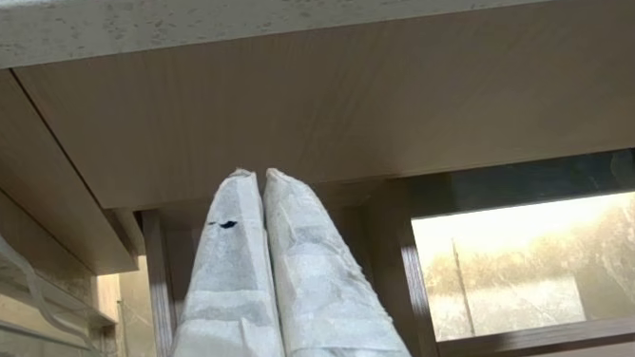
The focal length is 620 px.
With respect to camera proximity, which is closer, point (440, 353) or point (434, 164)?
point (434, 164)

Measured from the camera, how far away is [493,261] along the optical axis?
110.4 cm

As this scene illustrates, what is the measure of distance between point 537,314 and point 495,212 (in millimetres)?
284

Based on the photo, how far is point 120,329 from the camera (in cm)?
93.5

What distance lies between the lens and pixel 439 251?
1.084m

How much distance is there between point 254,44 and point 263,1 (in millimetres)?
70

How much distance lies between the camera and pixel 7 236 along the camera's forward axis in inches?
16.49

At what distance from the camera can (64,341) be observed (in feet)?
2.206

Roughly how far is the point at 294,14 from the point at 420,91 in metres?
0.174

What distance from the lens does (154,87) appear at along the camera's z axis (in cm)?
31.9

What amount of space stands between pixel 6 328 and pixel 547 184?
71.5 centimetres

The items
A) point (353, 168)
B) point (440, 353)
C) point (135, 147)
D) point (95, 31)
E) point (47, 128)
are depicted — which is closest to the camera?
point (95, 31)

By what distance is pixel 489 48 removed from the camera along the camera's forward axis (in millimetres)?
359

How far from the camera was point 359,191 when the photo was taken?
2.402 ft

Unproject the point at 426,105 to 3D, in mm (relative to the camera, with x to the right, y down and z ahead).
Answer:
(67, -46, 423)

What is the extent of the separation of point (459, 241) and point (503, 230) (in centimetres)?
7.3

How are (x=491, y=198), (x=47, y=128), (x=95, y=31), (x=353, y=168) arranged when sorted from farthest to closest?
1. (x=491, y=198)
2. (x=353, y=168)
3. (x=47, y=128)
4. (x=95, y=31)

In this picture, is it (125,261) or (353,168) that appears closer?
(353,168)

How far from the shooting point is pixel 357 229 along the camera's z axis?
31.24 inches

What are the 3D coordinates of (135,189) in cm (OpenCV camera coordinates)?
(-14.8, 0.9, 48.4)

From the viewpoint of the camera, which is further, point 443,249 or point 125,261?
point 443,249

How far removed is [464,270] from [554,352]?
296 mm

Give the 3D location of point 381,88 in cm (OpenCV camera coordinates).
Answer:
(3.5, -5.2, 38.0)
